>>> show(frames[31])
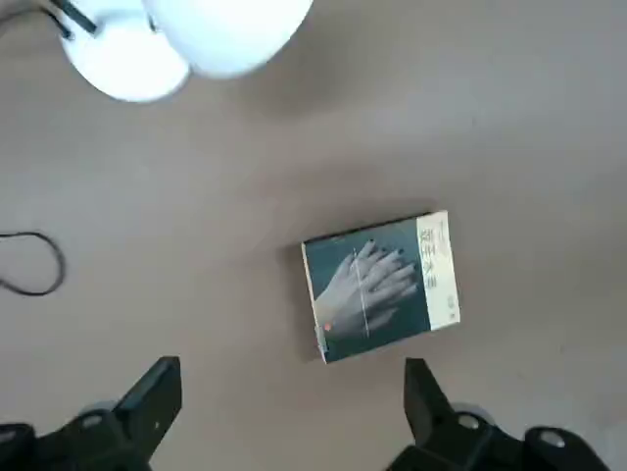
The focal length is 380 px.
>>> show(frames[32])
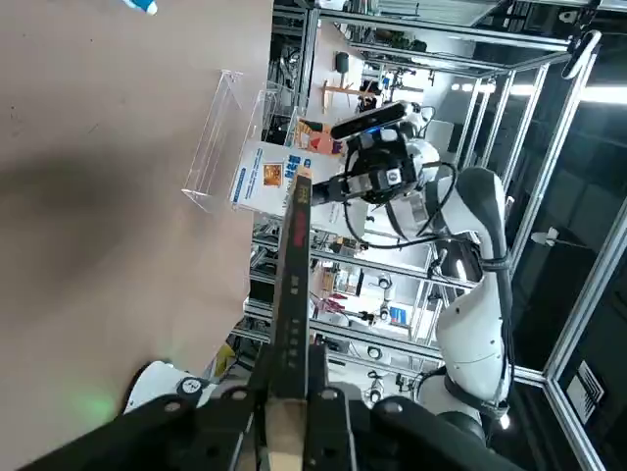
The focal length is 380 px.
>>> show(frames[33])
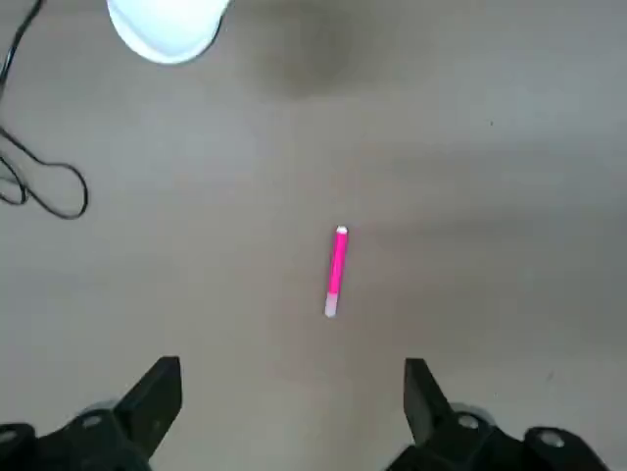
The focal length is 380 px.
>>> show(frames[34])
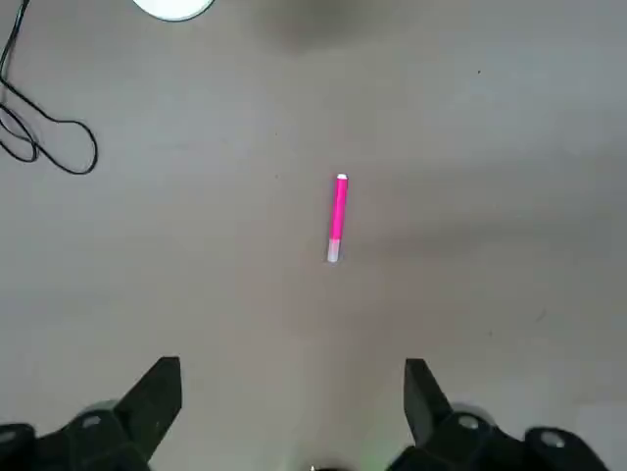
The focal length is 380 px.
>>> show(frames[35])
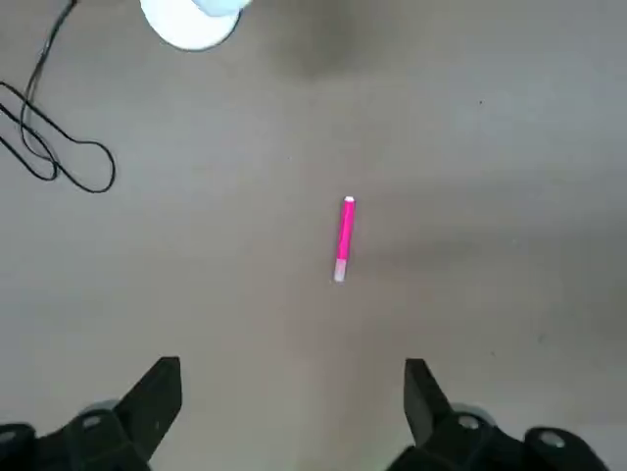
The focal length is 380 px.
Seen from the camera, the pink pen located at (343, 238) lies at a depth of 58.3 centimeters.
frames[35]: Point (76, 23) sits 53.4 centimeters from the camera.
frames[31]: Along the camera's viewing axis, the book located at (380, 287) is 50.8 centimeters out.
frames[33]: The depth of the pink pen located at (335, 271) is 53.3 centimeters.
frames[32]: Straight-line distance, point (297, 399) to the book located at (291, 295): 4.6 centimeters.
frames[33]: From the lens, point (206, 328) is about 57.1 centimeters away.
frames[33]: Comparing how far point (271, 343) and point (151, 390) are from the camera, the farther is point (271, 343).
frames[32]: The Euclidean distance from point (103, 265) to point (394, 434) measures 65.4 centimeters.
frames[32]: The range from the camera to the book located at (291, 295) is 15.4 centimeters.
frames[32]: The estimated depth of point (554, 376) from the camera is 137.4 centimeters.
